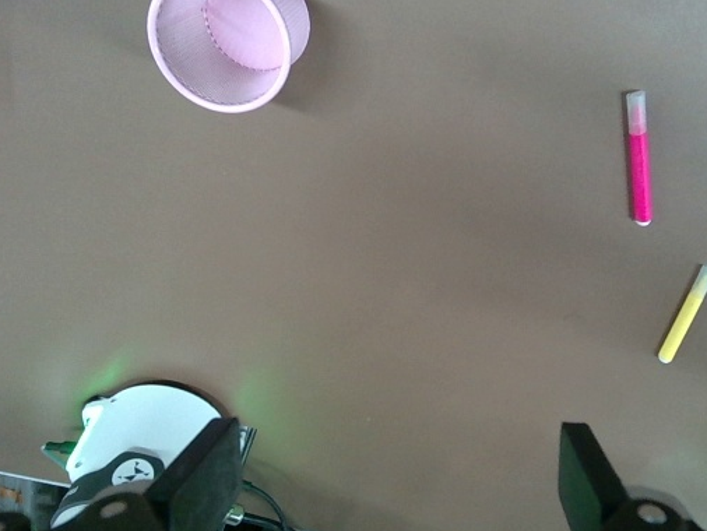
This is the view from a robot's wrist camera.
The pink cup near (224, 38) sits, compared with the pink marker near (636, 159), to the left in the photo.
The pink marker near (636, 159) is the target; the vertical direction the pink cup near (224, 38) needs to travel in the image is down.
